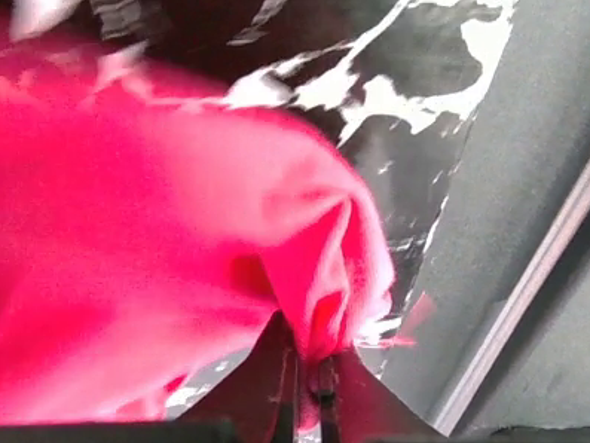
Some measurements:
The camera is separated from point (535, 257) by 155 mm.
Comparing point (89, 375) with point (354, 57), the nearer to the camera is point (354, 57).
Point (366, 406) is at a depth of 86 mm.
